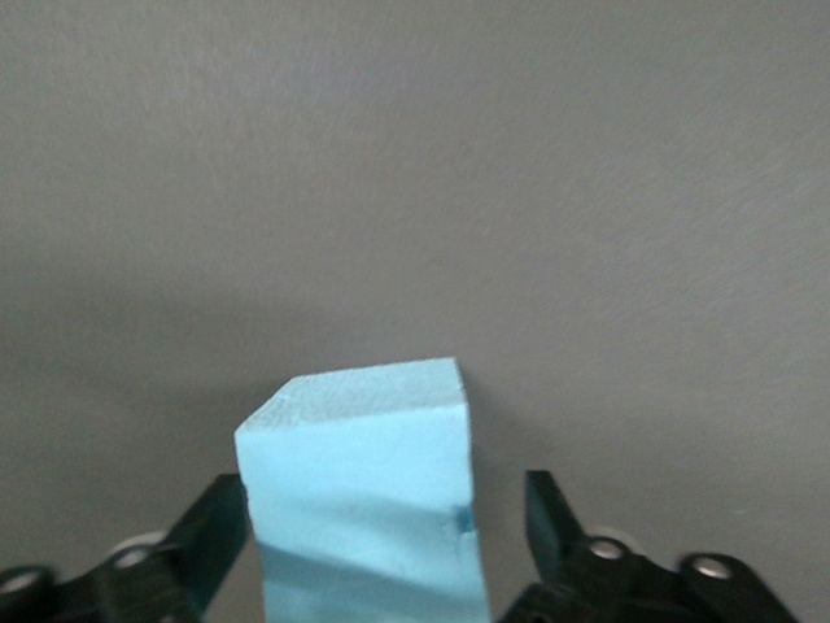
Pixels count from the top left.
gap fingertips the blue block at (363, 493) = 3.9 cm
